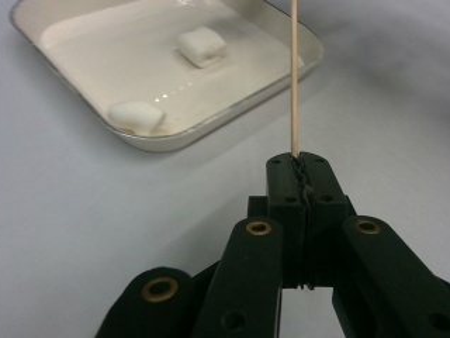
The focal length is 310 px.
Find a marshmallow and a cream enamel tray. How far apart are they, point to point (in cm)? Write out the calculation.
Marshmallow: at (200, 42), depth ~ 19.2 cm
Cream enamel tray: at (104, 40), depth ~ 20.0 cm
Gap in the image plane ~ 6.5 cm
Depth gap = 20.0 - 19.2 = 0.8 cm
Distance = sqrt(gap in the image plane**2 + depth gap**2) = sqrt(6.5**2 + 0.8**2) = 6.5 cm
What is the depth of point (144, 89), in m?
0.179
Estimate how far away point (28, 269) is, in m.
0.117
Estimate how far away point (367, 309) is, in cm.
6.2
